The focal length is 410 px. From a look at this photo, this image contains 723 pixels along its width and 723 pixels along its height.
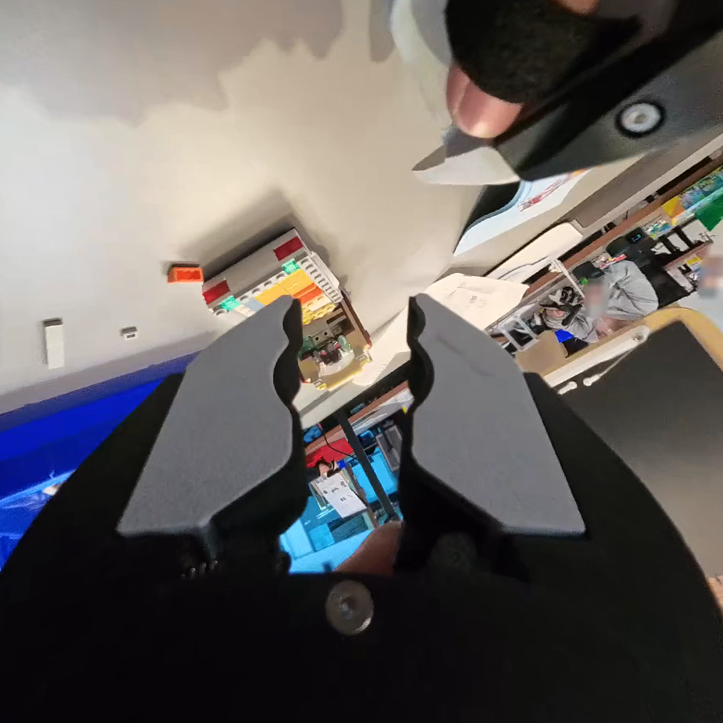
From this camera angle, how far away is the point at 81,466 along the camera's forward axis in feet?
0.242

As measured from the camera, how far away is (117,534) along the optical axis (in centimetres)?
6.4

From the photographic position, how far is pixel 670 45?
68 millimetres

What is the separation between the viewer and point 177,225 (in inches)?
7.35

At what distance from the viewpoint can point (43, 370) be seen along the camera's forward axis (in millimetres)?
242

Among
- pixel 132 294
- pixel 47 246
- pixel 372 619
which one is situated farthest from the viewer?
pixel 132 294

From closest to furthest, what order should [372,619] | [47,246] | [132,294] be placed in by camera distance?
[372,619], [47,246], [132,294]

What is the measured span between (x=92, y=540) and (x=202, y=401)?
0.031 m

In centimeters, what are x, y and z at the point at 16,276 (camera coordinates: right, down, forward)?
(-14.7, -3.8, 16.9)

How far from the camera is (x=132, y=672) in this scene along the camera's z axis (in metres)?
0.048

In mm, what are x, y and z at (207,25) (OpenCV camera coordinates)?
(-48, -104, 116)

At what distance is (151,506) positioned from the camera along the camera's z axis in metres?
0.068

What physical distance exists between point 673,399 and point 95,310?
2.130ft

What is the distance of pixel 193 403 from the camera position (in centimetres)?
8.6

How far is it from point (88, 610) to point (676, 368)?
0.652 m

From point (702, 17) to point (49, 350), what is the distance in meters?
0.284

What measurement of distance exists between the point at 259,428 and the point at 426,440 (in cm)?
3.2

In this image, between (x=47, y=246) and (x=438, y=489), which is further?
(x=47, y=246)

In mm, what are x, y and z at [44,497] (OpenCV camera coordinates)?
(-314, 131, 413)

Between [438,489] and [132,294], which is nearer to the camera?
[438,489]

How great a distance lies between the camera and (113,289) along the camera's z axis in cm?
20.6

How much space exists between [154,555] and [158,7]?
0.457 feet

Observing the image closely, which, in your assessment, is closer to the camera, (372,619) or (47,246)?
(372,619)
